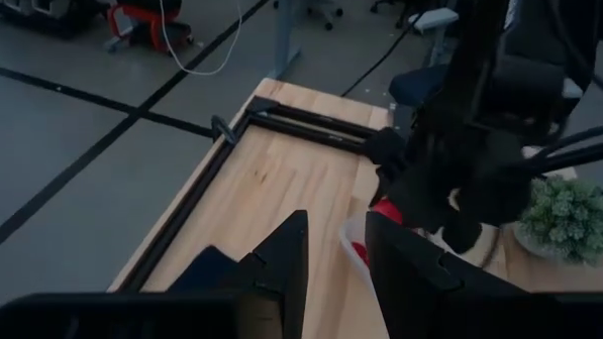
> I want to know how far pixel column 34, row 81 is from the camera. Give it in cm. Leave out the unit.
214.6
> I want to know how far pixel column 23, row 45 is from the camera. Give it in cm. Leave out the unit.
240.3
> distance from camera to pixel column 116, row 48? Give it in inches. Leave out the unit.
99.5
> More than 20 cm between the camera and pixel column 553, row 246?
Yes.
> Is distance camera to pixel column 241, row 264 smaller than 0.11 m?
Yes.
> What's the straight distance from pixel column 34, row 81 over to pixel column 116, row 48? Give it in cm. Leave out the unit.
60.9
